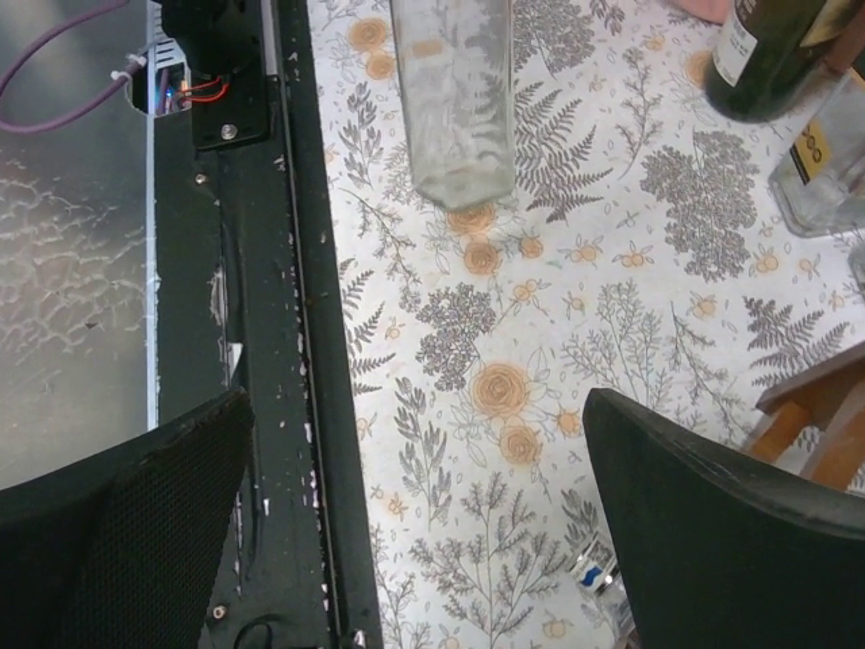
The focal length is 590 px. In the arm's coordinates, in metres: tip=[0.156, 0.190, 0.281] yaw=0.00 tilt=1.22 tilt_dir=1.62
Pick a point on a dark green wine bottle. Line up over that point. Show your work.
Dark green wine bottle: pixel (777, 34)
Spot straight below the gripper: (473, 487)
Offset right in the image ≈ 0.216 m
Offset up in the image ≈ 0.282 m
Image right, in the arm's axes = (cos(yaw), sin(yaw)) = (cos(0.00), sin(0.00)) = (1.000, 0.000)
Image up, in the arm's axes = (-sin(yaw), cos(yaw)) = (0.000, 1.000)
Move = offset right × image right + offset up × image up = 0.216 × (1.000, 0.000) + 0.282 × (0.000, 1.000) = (0.216, 0.282) m
New position = tip + move = (0.156, 0.190) + (0.216, 0.282) = (0.372, 0.472) m
Length of the move = √(0.216² + 0.282²) = 0.355 m
Lined up before the move (within 0.02 m)? 0.355 ≥ 0.02, so no
